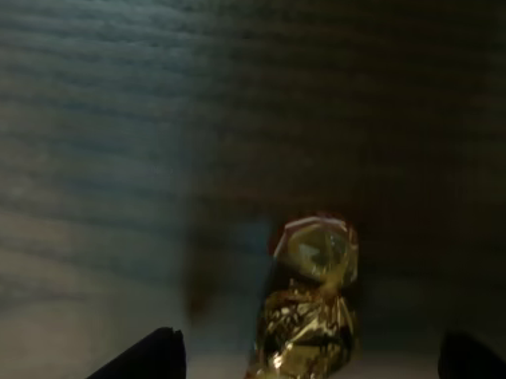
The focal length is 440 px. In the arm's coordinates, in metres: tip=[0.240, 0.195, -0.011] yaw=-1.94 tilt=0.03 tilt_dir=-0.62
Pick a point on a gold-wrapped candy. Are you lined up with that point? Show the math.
Gold-wrapped candy: at (307, 342)
Spot straight below the gripper: (319, 333)
Gap right in the picture ≈ -0.002 m
Gap up in the picture ≈ 0.003 m
Picture right, in the arm's axes = (cos(yaw), sin(yaw)) = (cos(-1.94), sin(-1.94)) = (-0.361, -0.933)
Picture up, in the arm's axes = (-sin(yaw), cos(yaw)) = (0.933, -0.361)
Move = gap right * picture right + gap up * picture up = -0.002 * (-0.361, -0.933) + 0.003 * (0.933, -0.361) = (0.004, 0.001) m
New position = tip + move = (0.240, 0.195) + (0.004, 0.001) = (0.244, 0.196) m
Distance to move = sqrt(0.004^2 + 0.001^2) = 0.004 m
Lined up (within 0.02 m)? 0.004 < 0.02, so yes
